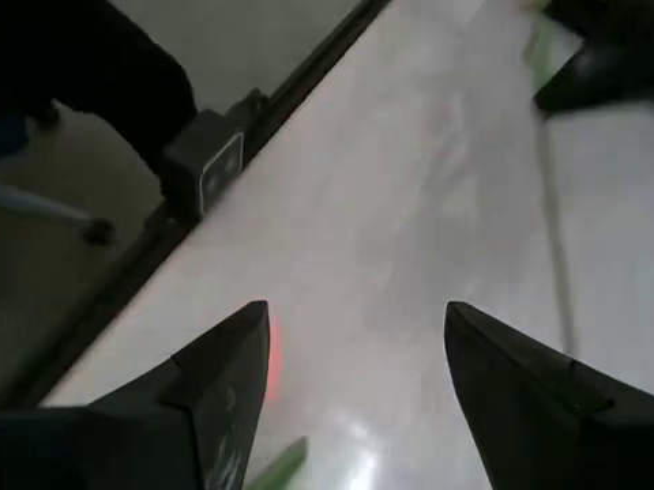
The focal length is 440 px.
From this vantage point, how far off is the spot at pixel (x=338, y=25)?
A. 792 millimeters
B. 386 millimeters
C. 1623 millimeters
B
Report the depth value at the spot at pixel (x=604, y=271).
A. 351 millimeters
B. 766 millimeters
A
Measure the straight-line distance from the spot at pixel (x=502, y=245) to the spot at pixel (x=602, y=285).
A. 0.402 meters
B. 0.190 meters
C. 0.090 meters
C
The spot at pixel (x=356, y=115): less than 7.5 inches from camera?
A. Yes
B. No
B
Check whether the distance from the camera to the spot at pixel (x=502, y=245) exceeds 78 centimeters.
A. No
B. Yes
A
